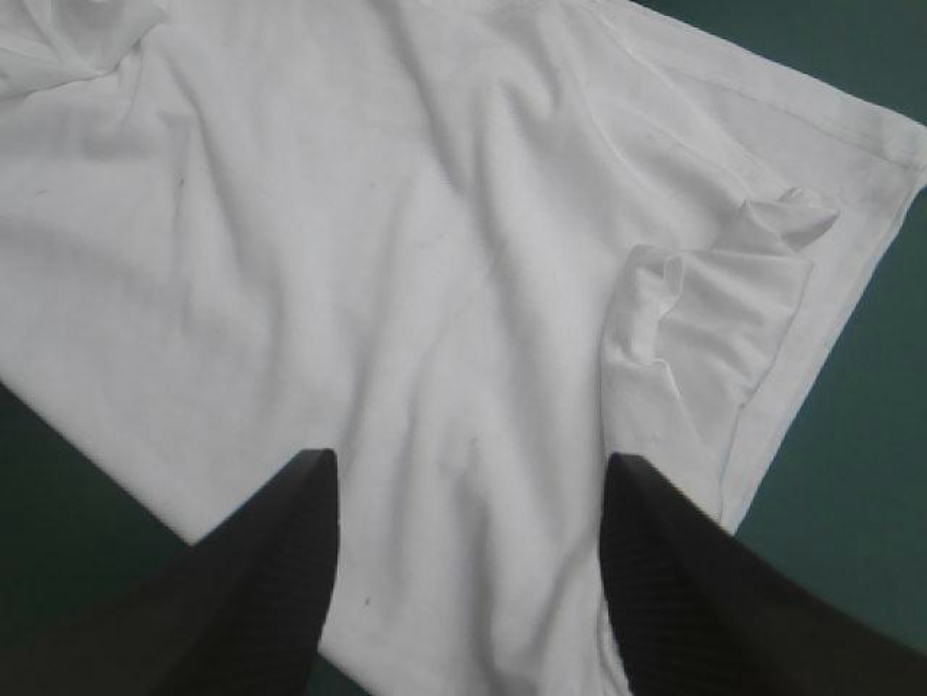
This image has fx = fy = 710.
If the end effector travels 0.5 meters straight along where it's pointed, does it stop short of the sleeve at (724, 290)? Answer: no
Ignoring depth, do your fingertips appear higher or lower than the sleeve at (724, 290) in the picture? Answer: lower
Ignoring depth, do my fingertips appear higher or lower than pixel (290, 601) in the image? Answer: higher
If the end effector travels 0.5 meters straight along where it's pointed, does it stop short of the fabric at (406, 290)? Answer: no
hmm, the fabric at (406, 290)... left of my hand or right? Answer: left
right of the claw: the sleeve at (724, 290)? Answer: yes
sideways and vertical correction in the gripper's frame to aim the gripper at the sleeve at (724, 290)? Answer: right: 0.115 meters; down: 0.030 meters
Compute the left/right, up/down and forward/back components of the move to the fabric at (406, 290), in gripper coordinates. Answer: left: 0.028 meters; down: 0.035 meters; forward: 0.215 meters
